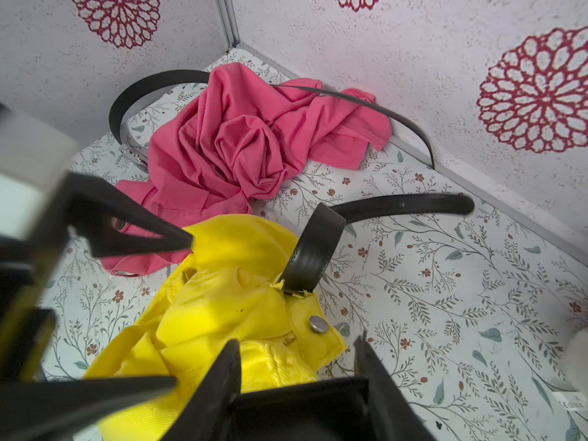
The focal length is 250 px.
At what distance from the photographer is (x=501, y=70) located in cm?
36.1

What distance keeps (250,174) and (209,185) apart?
80 mm

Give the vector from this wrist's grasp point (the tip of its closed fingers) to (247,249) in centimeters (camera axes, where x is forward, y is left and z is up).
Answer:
(25.9, 6.8, 1.0)

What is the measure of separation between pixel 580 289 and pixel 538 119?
263 mm

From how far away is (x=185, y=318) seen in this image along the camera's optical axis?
199mm

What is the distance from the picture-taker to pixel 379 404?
0.220 ft

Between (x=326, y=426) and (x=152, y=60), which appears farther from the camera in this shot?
(x=152, y=60)

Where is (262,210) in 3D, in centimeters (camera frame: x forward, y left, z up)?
(48.7, 6.2, 1.8)

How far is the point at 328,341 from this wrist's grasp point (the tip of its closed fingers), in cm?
15.0

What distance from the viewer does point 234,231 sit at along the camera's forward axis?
1.169 feet

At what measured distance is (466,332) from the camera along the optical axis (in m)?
0.377

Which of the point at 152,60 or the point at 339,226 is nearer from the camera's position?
the point at 339,226

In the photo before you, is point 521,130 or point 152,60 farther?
point 152,60

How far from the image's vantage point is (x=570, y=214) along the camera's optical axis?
423 millimetres

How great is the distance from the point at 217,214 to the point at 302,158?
0.667 ft

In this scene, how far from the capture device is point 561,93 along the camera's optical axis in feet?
1.088

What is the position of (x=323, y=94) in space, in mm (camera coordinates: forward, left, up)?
(516, -63, 249)

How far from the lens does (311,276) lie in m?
0.247

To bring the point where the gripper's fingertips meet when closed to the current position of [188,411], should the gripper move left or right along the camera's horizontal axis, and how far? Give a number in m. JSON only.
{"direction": "left", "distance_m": 0.029}

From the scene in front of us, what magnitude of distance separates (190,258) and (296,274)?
0.524ft

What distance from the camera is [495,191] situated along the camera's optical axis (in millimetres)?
477

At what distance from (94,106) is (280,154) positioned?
1.599 feet

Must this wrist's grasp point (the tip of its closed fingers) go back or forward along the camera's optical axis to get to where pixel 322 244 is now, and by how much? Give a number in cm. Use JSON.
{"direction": "forward", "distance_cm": 14.7}

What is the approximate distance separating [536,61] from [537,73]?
1.6cm

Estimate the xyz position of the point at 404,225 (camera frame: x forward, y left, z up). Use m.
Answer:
(0.456, -0.207, -0.008)

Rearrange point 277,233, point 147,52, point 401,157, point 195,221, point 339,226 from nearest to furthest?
point 339,226 < point 277,233 < point 195,221 < point 401,157 < point 147,52

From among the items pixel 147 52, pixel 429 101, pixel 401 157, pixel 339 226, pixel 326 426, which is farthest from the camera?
pixel 147 52
